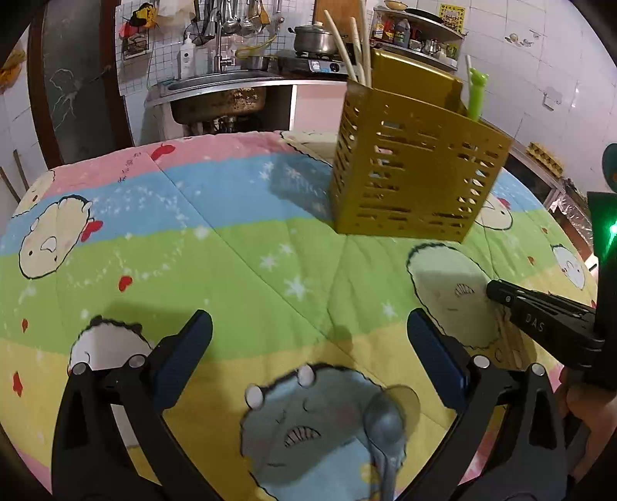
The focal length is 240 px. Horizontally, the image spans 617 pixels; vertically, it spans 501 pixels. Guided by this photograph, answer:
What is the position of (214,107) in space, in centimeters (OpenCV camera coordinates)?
(-39.2, -57.5, 81.7)

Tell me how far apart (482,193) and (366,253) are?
5.31 inches

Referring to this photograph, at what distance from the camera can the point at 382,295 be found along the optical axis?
0.561ft

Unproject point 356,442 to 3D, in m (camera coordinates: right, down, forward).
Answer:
(0.028, 0.114, 0.101)

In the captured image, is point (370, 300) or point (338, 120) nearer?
point (370, 300)

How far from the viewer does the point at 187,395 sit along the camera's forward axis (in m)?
0.109

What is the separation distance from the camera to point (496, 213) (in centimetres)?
26.6

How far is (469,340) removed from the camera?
148mm

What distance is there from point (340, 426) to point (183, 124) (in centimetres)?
123.7

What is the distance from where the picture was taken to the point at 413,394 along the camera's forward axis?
4.77 inches

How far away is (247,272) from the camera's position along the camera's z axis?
6.88 inches

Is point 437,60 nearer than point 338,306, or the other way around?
point 338,306

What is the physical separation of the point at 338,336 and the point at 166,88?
114.5 centimetres

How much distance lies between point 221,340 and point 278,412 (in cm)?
5.8

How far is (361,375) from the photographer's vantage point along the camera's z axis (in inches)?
5.15

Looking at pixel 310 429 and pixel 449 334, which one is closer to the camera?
pixel 310 429

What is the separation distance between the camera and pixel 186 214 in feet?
0.678
